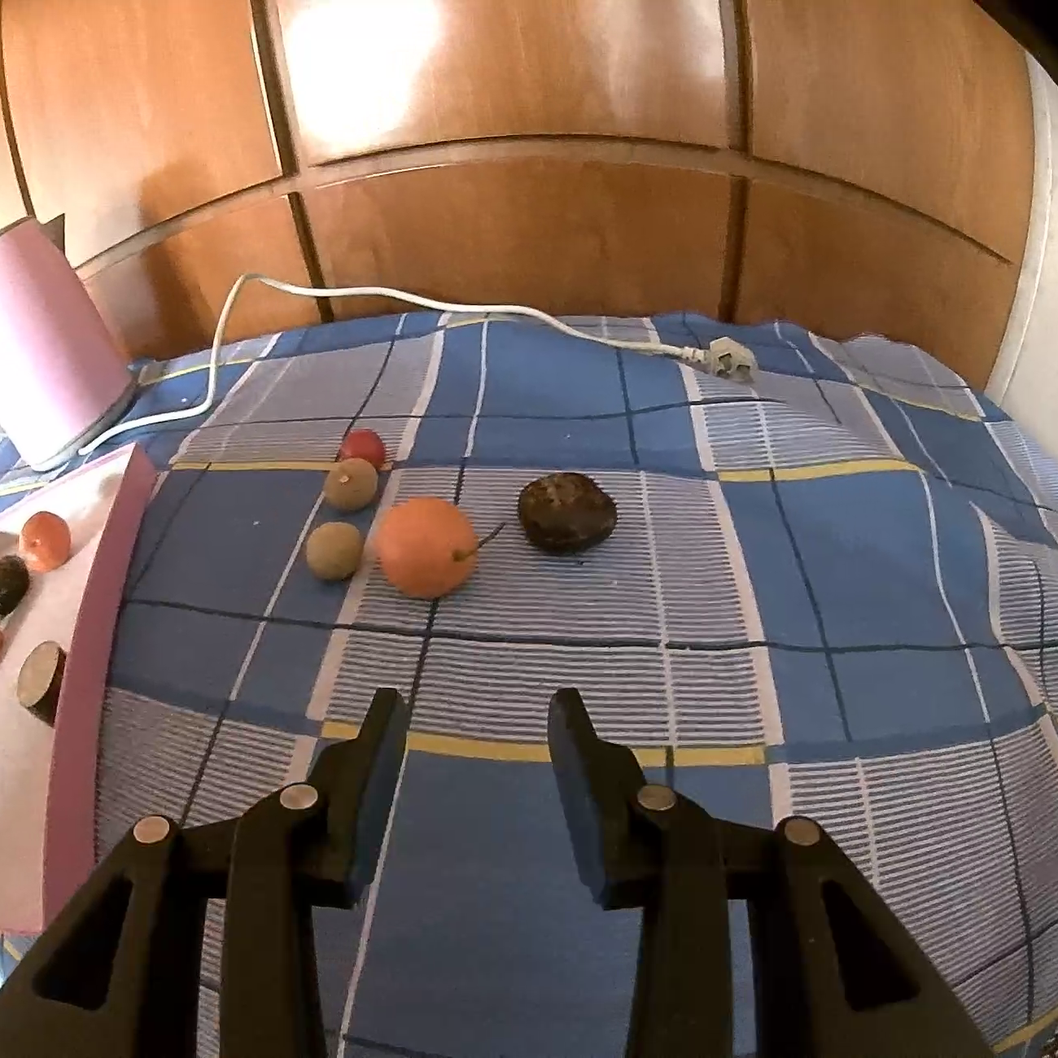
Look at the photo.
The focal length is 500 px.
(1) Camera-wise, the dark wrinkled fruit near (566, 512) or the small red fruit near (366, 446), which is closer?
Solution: the dark wrinkled fruit
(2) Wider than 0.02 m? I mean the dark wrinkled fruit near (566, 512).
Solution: yep
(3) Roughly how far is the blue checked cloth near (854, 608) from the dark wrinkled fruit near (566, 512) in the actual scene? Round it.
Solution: about 0.15 m
